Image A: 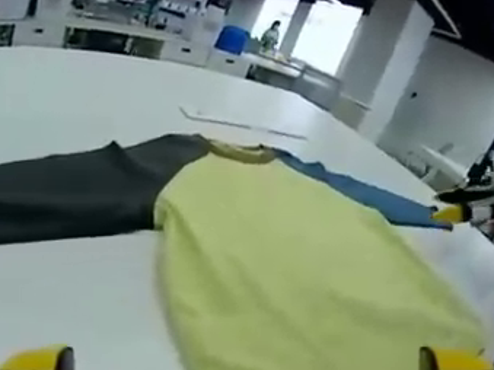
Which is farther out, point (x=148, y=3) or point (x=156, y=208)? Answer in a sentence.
Of point (x=148, y=3) and point (x=156, y=208), the one farther from the camera is point (x=148, y=3).
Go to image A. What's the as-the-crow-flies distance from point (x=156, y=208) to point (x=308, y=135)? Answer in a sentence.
The distance separating point (x=156, y=208) and point (x=308, y=135) is roughly 0.546 m.
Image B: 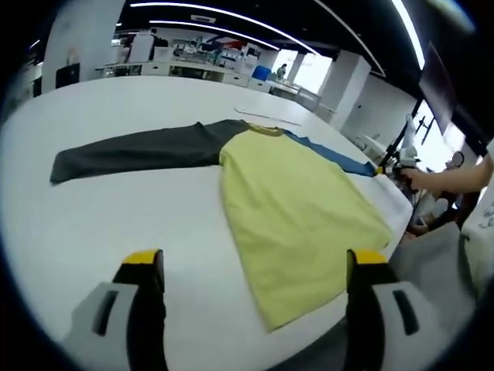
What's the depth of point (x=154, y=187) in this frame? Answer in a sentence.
Looking through the camera, point (x=154, y=187) is about 0.194 m away.
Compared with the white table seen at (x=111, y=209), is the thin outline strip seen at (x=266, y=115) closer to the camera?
No.
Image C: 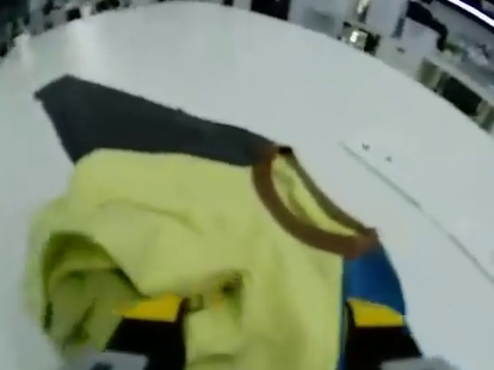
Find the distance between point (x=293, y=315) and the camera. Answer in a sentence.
The camera sees point (x=293, y=315) at a depth of 0.149 m.
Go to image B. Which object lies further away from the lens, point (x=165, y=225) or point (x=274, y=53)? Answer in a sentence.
Of point (x=165, y=225) and point (x=274, y=53), the one with the larger depth is point (x=274, y=53).
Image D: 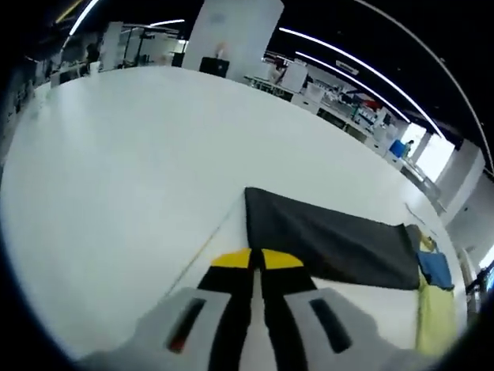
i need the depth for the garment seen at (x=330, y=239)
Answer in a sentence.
The garment seen at (x=330, y=239) sits 0.160 m from the camera.
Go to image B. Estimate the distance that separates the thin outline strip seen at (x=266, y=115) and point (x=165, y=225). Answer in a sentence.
distance from the thin outline strip seen at (x=266, y=115) to point (x=165, y=225) is roughly 0.554 m
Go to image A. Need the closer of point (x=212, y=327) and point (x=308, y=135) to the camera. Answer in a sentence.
Depth-wise, of point (x=212, y=327) and point (x=308, y=135), the nearer is point (x=212, y=327).
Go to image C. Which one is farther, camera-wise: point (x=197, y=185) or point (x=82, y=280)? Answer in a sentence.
Out of point (x=197, y=185) and point (x=82, y=280), the one further from the camera is point (x=197, y=185).
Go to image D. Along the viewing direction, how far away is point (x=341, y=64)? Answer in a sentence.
Point (x=341, y=64) sits 4.057 m from the camera.
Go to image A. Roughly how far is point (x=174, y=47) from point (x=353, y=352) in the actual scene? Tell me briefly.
Straight-line distance, point (x=174, y=47) to point (x=353, y=352): 2.496 m.
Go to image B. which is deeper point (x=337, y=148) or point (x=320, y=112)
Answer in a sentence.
Of point (x=337, y=148) and point (x=320, y=112), the one farther from the camera is point (x=320, y=112).
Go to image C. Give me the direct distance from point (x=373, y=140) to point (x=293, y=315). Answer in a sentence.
The estimated distance from point (x=293, y=315) to point (x=373, y=140) is 0.275 m.
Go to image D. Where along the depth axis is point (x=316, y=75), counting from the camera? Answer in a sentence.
Point (x=316, y=75) sits 4.856 m from the camera.
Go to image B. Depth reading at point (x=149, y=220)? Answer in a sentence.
From where the picture was taken, point (x=149, y=220) is about 0.159 m away.
